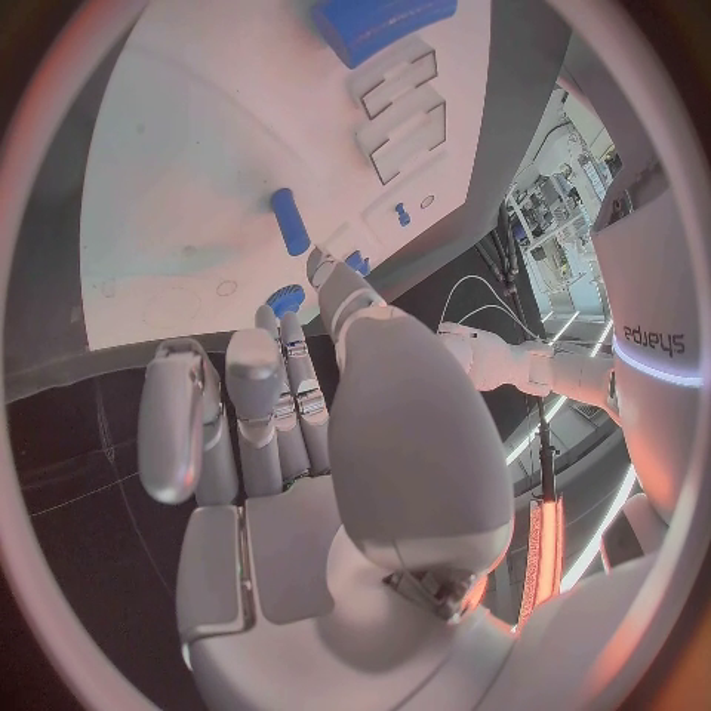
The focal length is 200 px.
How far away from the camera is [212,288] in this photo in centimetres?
17.8

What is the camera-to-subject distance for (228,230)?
0.440 feet

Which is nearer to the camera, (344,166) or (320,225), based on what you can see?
(344,166)

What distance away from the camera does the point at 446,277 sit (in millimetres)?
686

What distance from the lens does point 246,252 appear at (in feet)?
0.550

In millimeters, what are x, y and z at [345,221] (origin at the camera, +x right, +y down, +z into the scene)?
(-3, -118, 202)

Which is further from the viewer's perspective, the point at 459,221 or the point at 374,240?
the point at 459,221

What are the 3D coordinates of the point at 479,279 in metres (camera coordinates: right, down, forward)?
(0.495, -0.228, 0.638)

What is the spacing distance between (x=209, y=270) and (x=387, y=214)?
206mm

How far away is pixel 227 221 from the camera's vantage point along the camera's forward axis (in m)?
0.126

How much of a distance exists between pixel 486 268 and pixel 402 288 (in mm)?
352

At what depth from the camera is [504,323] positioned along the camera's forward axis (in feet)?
2.096

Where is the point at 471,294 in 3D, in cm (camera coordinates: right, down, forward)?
(46.9, -18.4, 65.9)

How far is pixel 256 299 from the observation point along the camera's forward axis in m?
0.252

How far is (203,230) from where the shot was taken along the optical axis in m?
0.118

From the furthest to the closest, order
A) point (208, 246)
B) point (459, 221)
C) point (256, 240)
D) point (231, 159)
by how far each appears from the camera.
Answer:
point (459, 221), point (256, 240), point (208, 246), point (231, 159)

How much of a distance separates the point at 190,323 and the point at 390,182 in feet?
0.869

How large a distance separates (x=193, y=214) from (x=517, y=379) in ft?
2.050

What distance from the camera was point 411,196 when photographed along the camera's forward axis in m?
0.206

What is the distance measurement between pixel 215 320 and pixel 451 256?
682mm

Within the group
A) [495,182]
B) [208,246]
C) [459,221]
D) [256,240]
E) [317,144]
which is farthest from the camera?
[459,221]

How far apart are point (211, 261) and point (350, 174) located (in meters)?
0.140

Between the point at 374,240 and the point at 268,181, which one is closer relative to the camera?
the point at 268,181
